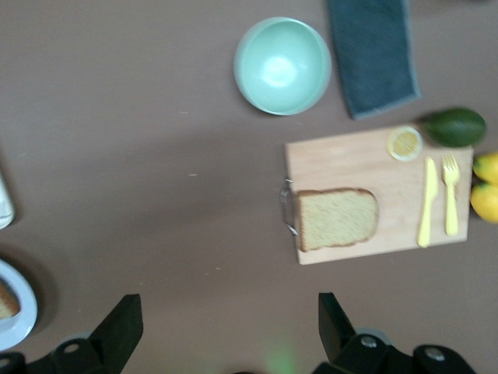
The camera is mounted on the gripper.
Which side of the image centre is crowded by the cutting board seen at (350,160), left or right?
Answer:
right
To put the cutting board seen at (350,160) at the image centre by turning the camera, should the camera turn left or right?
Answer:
right
